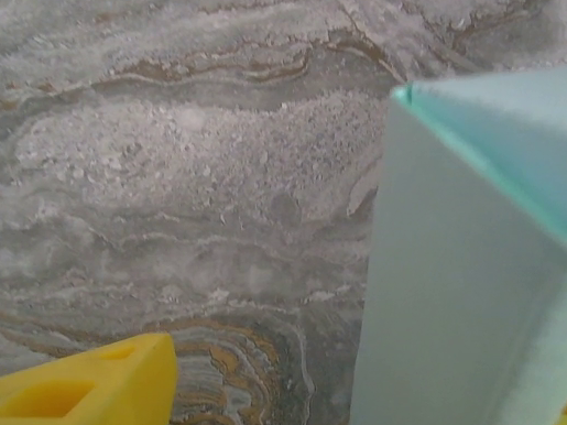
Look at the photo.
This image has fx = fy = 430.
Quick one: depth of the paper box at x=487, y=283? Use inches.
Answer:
Depth: 2 in.
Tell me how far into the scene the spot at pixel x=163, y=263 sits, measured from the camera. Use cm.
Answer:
It's 14 cm away.
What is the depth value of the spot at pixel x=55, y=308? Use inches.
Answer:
Roughly 5 in.
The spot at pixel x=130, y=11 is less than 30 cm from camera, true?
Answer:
yes
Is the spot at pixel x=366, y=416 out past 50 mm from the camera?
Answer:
yes
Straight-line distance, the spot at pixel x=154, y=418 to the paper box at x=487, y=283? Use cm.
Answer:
Around 7 cm.
